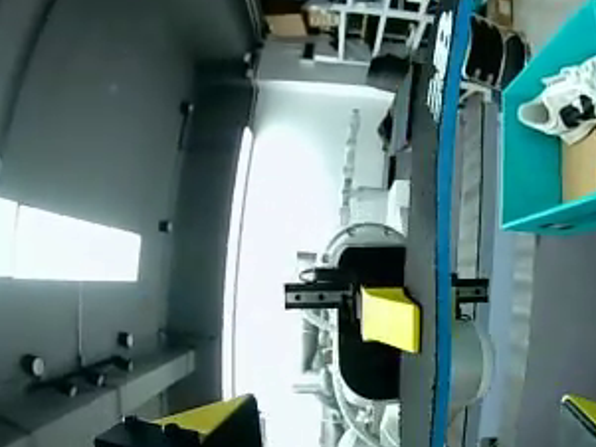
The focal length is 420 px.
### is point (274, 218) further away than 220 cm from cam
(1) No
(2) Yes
2

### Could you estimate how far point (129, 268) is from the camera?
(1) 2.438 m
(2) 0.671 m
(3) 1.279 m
1

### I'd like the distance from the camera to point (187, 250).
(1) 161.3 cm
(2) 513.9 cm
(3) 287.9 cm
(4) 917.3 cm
2

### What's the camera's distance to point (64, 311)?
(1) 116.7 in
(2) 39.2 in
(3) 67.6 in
1

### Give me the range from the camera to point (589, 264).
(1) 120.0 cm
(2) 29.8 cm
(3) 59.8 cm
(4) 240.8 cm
3

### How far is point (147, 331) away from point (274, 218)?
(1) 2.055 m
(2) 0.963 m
1

